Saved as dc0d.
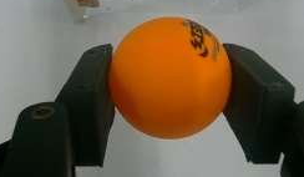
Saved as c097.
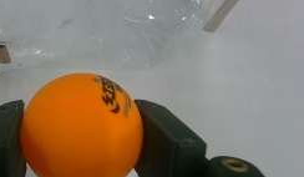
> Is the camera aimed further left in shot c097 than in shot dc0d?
no
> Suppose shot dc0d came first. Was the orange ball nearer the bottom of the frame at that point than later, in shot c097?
no
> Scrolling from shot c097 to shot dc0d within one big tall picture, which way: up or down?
down
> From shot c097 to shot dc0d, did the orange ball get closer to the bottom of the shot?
no
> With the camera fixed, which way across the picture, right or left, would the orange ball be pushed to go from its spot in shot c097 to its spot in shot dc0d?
right
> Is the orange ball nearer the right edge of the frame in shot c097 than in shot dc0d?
no
